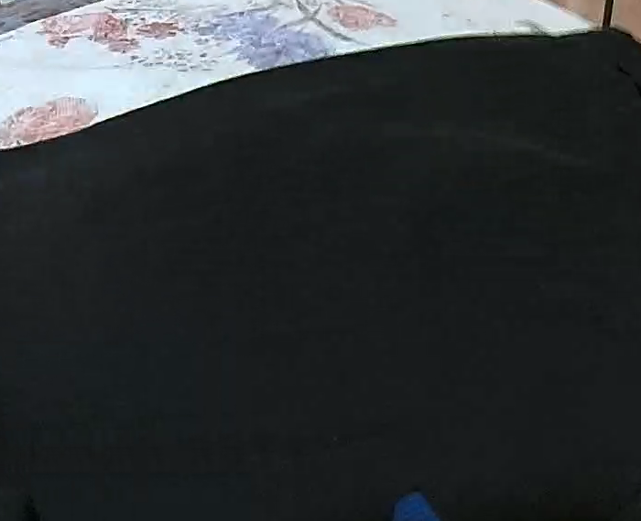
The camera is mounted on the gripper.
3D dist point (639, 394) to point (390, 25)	11.8 inches
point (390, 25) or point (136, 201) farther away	point (390, 25)
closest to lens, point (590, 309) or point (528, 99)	point (590, 309)
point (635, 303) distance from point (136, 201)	6.5 inches
